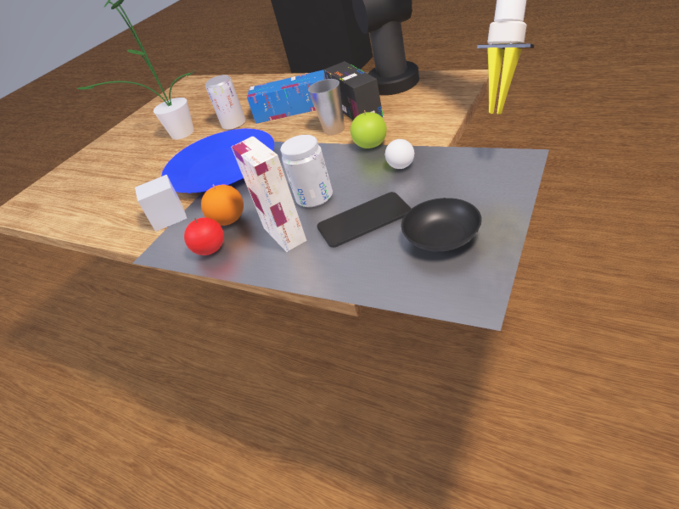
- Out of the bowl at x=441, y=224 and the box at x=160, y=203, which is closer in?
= bowl
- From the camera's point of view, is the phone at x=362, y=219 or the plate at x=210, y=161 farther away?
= plate
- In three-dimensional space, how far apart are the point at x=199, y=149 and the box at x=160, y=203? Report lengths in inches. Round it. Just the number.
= 11
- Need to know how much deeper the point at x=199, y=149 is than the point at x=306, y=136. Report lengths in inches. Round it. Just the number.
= 12
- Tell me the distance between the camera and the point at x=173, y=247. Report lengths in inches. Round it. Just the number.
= 38
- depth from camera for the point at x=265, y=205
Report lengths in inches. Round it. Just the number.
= 33
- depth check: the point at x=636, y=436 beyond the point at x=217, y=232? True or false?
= True.
